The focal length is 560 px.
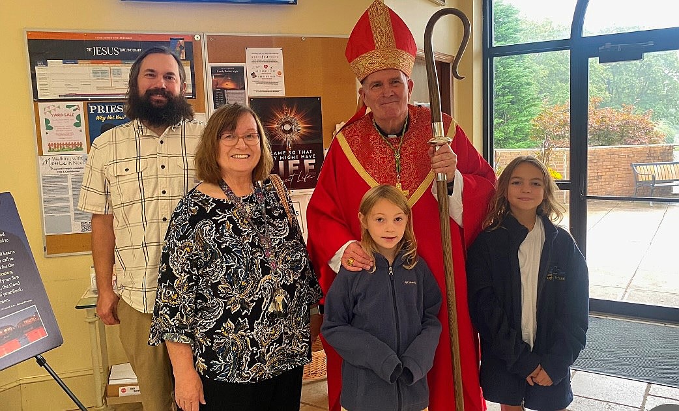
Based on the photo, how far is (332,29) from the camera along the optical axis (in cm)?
347

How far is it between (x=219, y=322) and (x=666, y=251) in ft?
12.9

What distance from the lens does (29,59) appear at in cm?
293

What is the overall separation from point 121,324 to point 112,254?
266 mm

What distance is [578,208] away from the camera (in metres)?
4.56

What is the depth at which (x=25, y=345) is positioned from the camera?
2.35 m

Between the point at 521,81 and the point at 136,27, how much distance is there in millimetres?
3162

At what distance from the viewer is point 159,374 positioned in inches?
82.9

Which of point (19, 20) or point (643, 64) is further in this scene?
point (643, 64)

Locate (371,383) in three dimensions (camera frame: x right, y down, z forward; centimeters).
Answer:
(10, 55, 175)

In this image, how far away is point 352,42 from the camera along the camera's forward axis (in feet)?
7.16

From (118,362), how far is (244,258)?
206cm

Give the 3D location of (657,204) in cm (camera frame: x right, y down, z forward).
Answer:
(242, -1, 429)

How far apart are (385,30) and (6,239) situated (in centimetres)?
180

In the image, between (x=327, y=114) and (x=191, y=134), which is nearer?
(x=191, y=134)

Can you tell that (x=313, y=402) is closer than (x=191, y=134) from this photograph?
No

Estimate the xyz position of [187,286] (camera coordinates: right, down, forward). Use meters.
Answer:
(-0.44, 0.23, 1.62)

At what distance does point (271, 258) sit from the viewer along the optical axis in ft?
5.52

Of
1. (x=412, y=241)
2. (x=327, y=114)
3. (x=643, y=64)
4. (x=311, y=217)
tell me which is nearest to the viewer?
(x=412, y=241)

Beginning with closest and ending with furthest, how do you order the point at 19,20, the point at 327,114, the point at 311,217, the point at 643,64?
the point at 311,217
the point at 19,20
the point at 327,114
the point at 643,64

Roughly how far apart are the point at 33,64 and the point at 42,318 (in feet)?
4.48

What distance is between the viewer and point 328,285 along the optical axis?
2016 millimetres

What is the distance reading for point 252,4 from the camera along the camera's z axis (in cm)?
328
